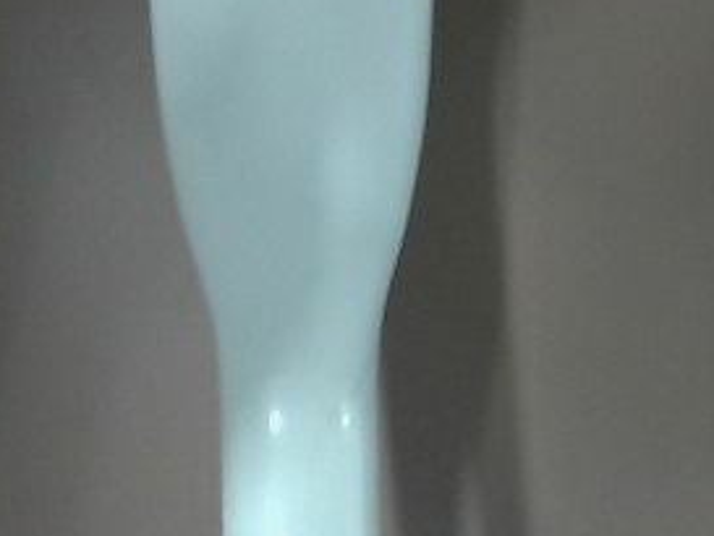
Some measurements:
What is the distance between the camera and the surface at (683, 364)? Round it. 25 cm
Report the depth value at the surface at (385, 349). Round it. 24 cm
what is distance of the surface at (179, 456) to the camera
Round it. 25 cm
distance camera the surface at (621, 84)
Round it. 22 cm
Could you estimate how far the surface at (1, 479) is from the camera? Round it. 25 cm
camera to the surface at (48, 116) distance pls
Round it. 22 cm
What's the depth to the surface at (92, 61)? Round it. 22 cm
